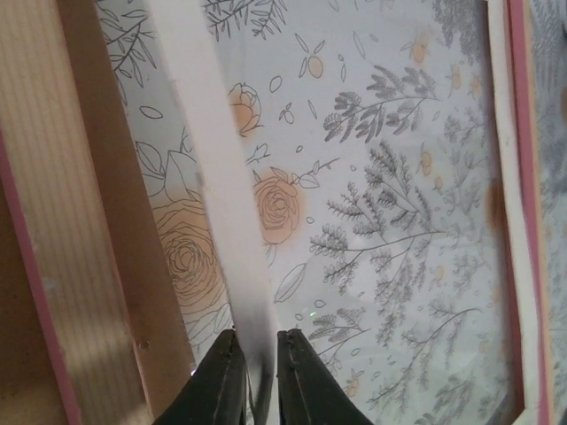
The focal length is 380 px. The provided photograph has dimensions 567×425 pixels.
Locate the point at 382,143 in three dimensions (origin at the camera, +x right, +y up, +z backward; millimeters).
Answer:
(50, 35, -199)

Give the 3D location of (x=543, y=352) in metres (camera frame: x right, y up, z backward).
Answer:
(0.211, -0.114, -0.327)

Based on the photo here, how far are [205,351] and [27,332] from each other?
5.6 cm

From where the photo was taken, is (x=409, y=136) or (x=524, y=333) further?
(x=524, y=333)

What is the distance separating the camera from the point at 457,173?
0.256 m

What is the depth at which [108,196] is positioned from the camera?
0.102 metres

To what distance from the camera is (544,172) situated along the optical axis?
0.381m

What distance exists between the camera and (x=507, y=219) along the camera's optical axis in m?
0.300

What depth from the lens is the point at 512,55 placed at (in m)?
0.284

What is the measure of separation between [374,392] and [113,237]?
0.514 ft

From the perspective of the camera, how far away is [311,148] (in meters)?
0.164

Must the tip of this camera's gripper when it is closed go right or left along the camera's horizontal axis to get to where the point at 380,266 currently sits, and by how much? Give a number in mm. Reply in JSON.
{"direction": "right", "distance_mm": 54}

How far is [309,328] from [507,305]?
0.752 ft

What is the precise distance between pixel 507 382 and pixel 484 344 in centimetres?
6.4

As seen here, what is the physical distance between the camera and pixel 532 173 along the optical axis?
29.5 centimetres

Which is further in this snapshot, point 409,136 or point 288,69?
point 409,136

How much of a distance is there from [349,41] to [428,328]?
0.167 metres

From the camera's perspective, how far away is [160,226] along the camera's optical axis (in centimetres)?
11.8

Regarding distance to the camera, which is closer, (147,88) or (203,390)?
(203,390)

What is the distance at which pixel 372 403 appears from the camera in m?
0.197

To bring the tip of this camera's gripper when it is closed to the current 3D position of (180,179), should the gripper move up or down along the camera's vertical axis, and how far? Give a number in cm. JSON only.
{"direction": "up", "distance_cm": 4.5}

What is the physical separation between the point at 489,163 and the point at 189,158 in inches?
9.72

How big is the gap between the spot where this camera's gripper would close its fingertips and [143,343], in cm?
4.1

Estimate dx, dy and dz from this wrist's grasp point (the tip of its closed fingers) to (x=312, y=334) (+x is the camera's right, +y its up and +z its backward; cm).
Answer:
(1.8, -1.8, -7.1)

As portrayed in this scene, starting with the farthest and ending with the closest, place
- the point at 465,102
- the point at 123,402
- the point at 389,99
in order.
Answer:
the point at 465,102, the point at 389,99, the point at 123,402

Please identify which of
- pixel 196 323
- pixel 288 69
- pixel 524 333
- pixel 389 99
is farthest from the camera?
pixel 524 333

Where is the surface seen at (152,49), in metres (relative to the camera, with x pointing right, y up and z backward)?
(-0.041, 0.051, -0.116)
